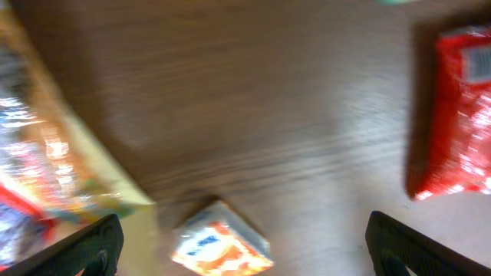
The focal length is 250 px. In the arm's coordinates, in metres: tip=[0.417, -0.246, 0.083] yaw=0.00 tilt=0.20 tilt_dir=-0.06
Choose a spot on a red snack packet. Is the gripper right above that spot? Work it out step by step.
Red snack packet: at (459, 165)
Spot straight below the gripper: (220, 129)
Error right in the image ~ 0.188 m
Error up in the image ~ -0.034 m
Image right, in the arm's axes = (cos(yaw), sin(yaw)) = (cos(0.00), sin(0.00)) = (1.000, 0.000)
Image up, in the arm's axes = (-sin(yaw), cos(yaw)) = (0.000, 1.000)
Move = error right * image right + error up * image up = 0.188 * (1.000, 0.000) + (-0.034) * (0.000, 1.000) = (0.188, -0.034) m
Goal = tip + move = (0.417, -0.246) + (0.188, -0.034) = (0.605, -0.280) m
Length of the move = sqrt(0.188**2 + (-0.034)**2) = 0.191 m
Lined up (within 0.02 m)? 0.191 >= 0.02, so no
